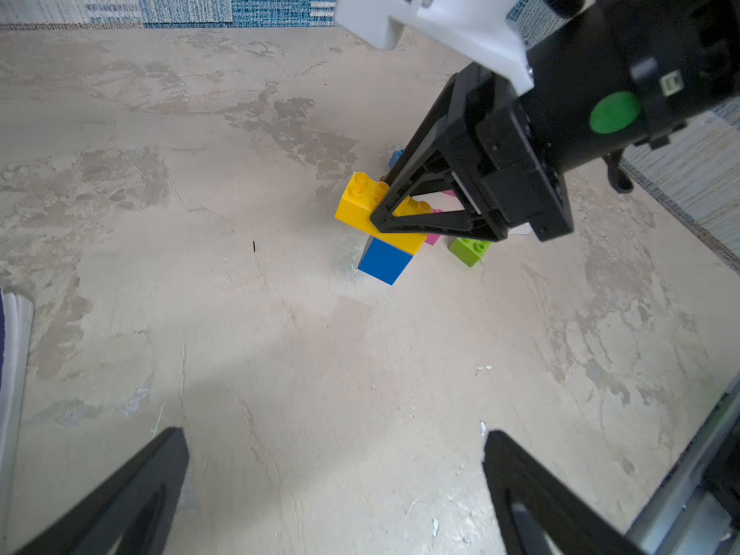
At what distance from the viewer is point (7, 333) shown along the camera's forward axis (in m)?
0.173

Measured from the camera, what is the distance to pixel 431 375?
0.272 meters

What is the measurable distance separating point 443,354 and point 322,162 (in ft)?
0.767

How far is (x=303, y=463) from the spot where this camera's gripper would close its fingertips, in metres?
0.140

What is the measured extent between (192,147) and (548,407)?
1.370 ft

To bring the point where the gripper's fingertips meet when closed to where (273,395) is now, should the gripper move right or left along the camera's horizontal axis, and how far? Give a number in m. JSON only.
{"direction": "left", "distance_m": 0.062}

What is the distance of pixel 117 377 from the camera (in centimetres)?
19.7

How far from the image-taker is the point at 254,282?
10.25 inches

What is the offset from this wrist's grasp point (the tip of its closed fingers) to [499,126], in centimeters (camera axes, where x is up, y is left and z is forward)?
(10.4, -6.1, 3.2)

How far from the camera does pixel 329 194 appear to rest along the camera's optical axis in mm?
334

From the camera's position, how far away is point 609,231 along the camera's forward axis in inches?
18.09

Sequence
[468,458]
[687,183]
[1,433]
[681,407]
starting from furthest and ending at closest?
1. [687,183]
2. [681,407]
3. [468,458]
4. [1,433]

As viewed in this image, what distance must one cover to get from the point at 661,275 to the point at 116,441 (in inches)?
23.59

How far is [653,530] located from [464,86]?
339 millimetres

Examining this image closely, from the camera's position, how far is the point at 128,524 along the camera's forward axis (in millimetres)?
66

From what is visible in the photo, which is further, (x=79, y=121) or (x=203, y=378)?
(x=79, y=121)

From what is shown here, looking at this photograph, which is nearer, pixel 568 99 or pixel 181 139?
pixel 568 99

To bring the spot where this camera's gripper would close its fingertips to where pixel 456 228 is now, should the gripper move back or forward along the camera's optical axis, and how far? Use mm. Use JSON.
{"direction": "forward", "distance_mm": 89}

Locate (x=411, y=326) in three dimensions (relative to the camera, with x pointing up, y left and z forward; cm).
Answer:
(-4.1, -3.5, 28.8)

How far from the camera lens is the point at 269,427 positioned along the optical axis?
214 mm

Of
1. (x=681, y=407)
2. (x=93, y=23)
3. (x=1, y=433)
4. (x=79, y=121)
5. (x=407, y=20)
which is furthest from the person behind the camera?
(x=93, y=23)

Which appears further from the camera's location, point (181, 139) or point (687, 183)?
point (687, 183)

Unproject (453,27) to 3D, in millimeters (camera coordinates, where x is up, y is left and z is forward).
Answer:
(93, -32, 125)

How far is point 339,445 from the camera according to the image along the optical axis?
22.3 cm

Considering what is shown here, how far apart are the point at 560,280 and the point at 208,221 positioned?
1.264 feet

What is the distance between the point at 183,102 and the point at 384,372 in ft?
1.175

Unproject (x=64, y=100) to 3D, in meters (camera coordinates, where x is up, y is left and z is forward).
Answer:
(0.176, 0.323, 0.290)
